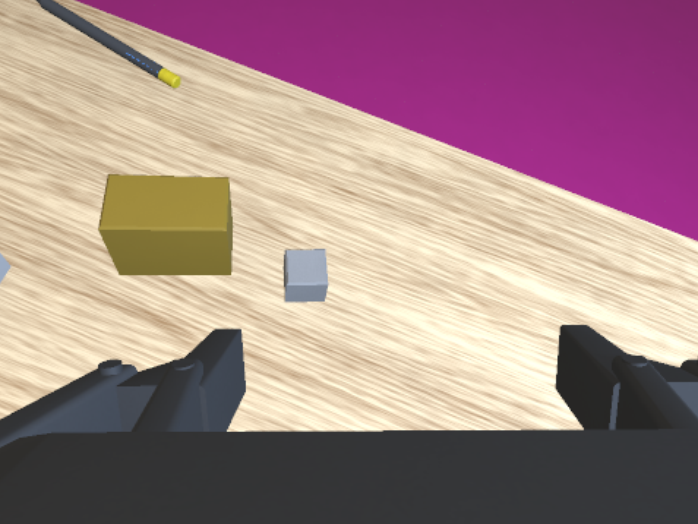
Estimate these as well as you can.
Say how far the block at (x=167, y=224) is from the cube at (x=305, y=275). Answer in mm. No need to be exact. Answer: 69 millimetres
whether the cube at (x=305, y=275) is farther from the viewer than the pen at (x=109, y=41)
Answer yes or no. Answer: no
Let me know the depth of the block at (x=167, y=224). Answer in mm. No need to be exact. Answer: 251 millimetres
